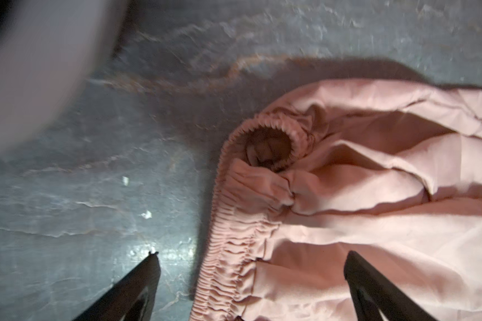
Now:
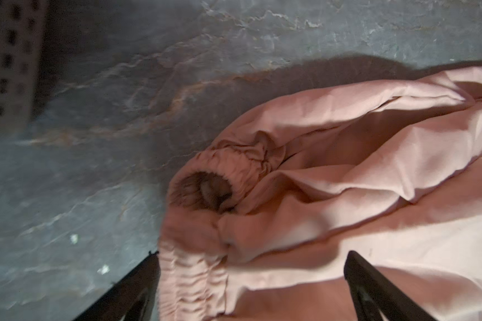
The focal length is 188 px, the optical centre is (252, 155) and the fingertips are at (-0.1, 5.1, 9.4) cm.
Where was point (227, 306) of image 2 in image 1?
[266, 253]
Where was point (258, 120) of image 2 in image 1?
[313, 93]
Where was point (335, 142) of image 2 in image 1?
[365, 130]
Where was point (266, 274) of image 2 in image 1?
[309, 231]
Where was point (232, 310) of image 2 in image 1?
[269, 257]
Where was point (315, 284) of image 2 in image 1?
[348, 246]
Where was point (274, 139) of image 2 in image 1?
[323, 114]
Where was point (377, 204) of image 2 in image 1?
[412, 189]
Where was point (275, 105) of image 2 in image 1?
[328, 84]
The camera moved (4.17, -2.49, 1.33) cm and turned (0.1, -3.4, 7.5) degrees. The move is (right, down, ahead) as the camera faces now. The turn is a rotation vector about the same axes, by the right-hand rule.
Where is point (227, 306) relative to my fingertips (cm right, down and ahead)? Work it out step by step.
Same point in image 1: (266, 253)
Lens distortion: small
Without the rotation = (266, 253) rotated by (-0.1, 3.4, -7.5) degrees = (290, 251)
Parallax in x = 290 - 227 = 63 px
Pixels from centre = 290 - 252 = 38 px
Depth = (focal length * move right - pixels from centre * move ahead) / parallax = (188 * 4.17 - 38 * 1.33) / 63 = (783.96 - 50.54) / 63 = 733.42 / 63 = 11.6 cm
Right of the camera: about -1.6 cm
Down from the camera: about 8.7 cm
Offset = (right, down, depth) - fingertips = (-1.6, 8.7, 11.6) - (-0.1, 5.1, 9.4) = (-1.5, 3.6, 2.2) cm
Between the fingers? no
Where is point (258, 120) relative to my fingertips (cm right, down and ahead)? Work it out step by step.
Same point in image 1: (313, 93)
Lens distortion: small
Without the rotation = (313, 93) rotated by (-0.1, 3.4, -7.5) degrees = (317, 84)
Parallax in x = 317 - 258 = 59 px
Pixels from centre = 317 - 252 = 65 px
Depth = (focal length * move right - pixels from centre * move ahead) / parallax = (188 * 4.17 - 65 * 1.33) / 59 = (783.96 - 86.45) / 59 = 697.51 / 59 = 11.8 cm
Right of the camera = (x - centre x) * depth / focal length = (258 - 252) * 11.8 / 188 = 0.4 cm
Down from the camera = (y - centre y) * depth / focal length = (120 - 155) * 11.8 / 188 = -2.2 cm
Offset = (right, down, depth) - fingertips = (0.4, -2.2, 11.8) - (-0.1, 5.1, 9.4) = (0.5, -7.3, 2.4) cm
Between the fingers? no
